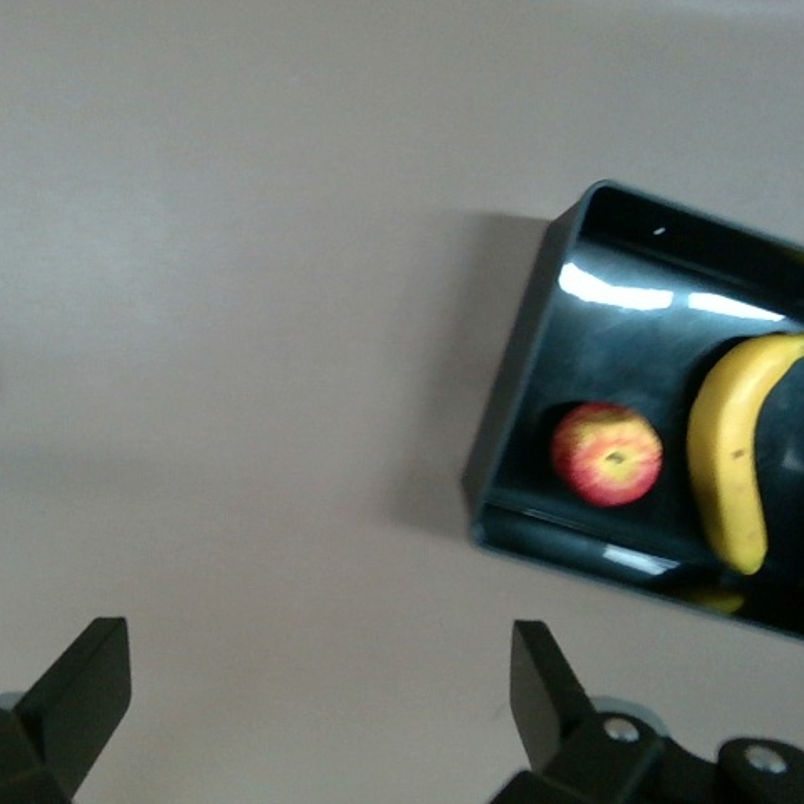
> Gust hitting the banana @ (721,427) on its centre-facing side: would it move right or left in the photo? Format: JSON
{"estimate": "right"}
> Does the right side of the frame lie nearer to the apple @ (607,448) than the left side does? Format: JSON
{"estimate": "yes"}
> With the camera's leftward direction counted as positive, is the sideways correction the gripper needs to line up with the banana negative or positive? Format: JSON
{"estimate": "negative"}
